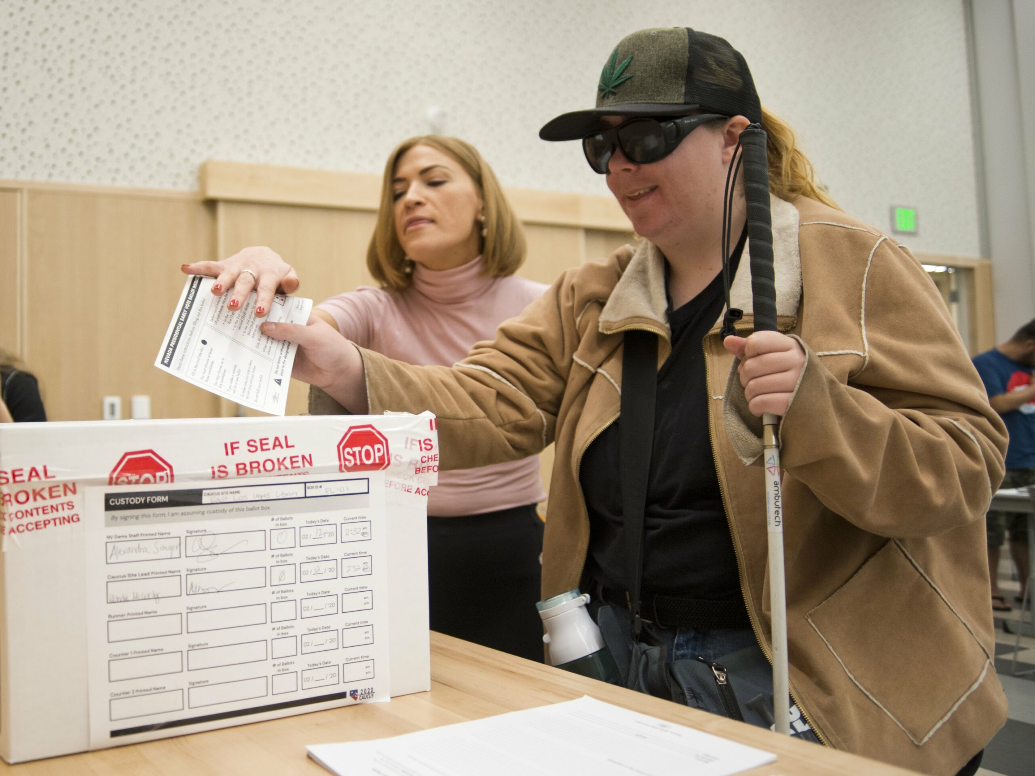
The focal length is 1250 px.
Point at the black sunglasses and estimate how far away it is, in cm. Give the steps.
Pixel: (641, 139)
Edge pixels: (585, 153), (727, 117)
Apparent size = sqrt((727 - 585)^2 + (153 - 117)^2) = 146 px
Physical size: about 17.4 cm
Distance from the camera = focal length * physical size / apparent size = 1250 * 17.4 / 146 = 149.0 cm
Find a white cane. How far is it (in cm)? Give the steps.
Pixel: (769, 422)
Edge pixels: (753, 124), (786, 732)
Apparent size = sqrt((786 - 753)^2 + (732 - 124)^2) = 609 px
Physical size: about 61.5 cm
Distance from the camera = focal length * physical size / apparent size = 1250 * 61.5 / 609 = 126.2 cm
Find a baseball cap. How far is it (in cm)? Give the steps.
Pixel: (666, 81)
Edge pixels: (539, 130), (746, 64)
Apparent size = sqrt((746 - 539)^2 + (130 - 64)^2) = 217 px
Physical size: about 26.1 cm
Distance from the camera = focal length * physical size / apparent size = 1250 * 26.1 / 217 = 150.3 cm
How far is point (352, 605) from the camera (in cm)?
118.8
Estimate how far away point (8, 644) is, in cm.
106.1
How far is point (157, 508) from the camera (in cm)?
110.9
